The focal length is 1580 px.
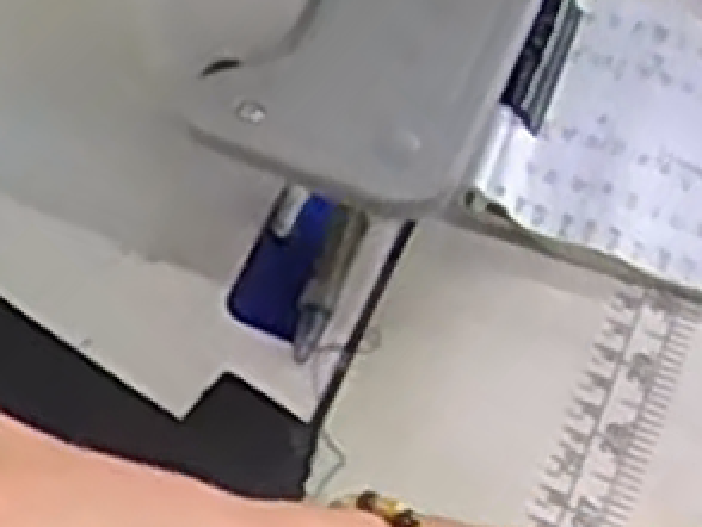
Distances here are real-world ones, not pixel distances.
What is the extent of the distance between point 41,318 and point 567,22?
0.650ft

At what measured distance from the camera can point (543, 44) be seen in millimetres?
513

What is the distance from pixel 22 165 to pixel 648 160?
0.194 m

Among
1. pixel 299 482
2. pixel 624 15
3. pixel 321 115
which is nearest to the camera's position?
pixel 321 115

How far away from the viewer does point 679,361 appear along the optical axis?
471 millimetres

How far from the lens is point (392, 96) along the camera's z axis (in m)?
0.395

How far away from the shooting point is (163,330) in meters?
0.468

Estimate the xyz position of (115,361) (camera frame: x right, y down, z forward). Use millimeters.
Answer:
(-68, 28, 458)

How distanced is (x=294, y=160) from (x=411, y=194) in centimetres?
3.0

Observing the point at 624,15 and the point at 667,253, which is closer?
the point at 667,253

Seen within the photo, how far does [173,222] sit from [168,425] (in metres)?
0.064

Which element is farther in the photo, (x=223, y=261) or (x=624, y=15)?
(x=624, y=15)

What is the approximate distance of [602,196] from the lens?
49.1 centimetres

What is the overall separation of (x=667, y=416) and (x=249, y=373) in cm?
12.4

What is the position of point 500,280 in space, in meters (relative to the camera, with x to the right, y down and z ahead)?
(0.047, 0.005, 0.495)

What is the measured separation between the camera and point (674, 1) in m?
0.555

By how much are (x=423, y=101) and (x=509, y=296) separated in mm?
114

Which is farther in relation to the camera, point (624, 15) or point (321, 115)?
point (624, 15)

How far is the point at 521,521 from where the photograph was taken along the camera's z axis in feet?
1.466

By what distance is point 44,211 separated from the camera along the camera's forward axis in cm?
47.6

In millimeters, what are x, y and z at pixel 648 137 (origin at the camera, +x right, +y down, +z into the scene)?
(96, -41, 507)

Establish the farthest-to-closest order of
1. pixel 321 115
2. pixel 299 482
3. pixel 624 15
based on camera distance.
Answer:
1. pixel 624 15
2. pixel 299 482
3. pixel 321 115

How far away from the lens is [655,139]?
19.96 inches
